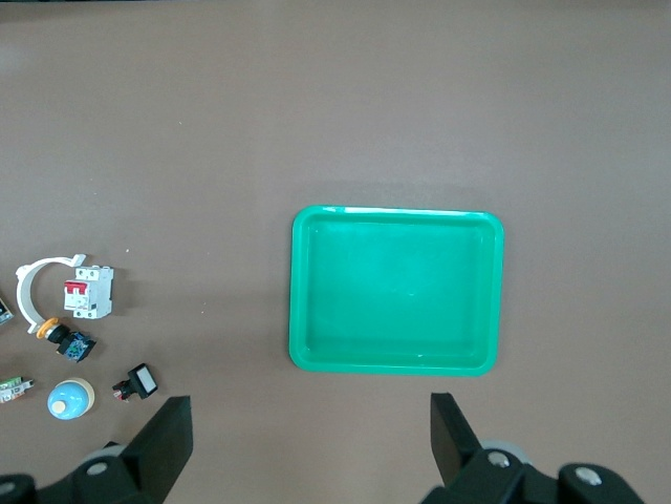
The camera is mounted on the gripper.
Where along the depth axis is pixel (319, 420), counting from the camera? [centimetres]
67.9 cm
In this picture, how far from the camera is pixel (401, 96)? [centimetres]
64.7 cm
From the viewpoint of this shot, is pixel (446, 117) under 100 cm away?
yes
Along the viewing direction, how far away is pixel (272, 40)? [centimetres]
64.1 cm
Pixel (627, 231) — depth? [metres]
0.660 m
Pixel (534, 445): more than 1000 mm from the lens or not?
no
